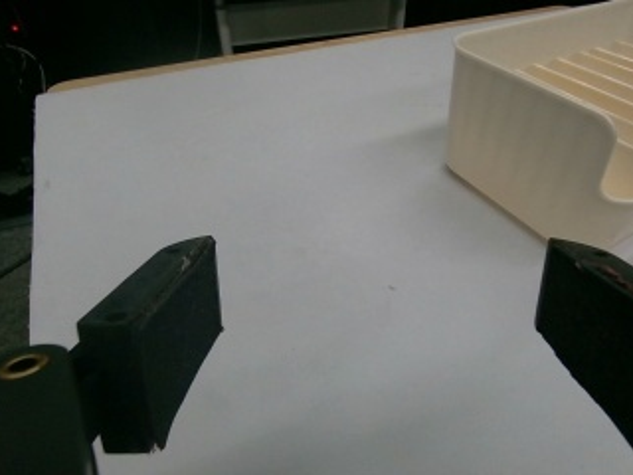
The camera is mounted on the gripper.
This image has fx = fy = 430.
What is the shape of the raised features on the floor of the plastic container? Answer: They are long, narrow, parallel ridges.
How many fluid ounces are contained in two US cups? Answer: 16 US fluid ounces.
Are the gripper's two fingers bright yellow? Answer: No, they are black or very dark.
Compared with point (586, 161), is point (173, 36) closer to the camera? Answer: No.
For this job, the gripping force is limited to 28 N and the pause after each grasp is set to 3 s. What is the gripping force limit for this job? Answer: The gripping force is limited to 28 N.
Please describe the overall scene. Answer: A pale table surface fills most of the view, with a cream plastic container at the right. Two dark gripper fingers extend into the lower part of the image, and the area beyond the table is dim.
